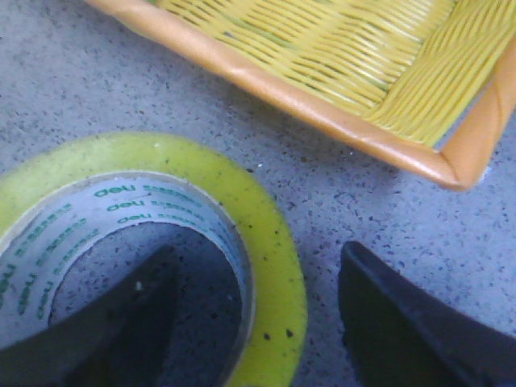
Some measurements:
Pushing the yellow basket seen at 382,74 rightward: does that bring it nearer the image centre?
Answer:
no
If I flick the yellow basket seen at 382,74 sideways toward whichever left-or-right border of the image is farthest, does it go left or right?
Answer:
left
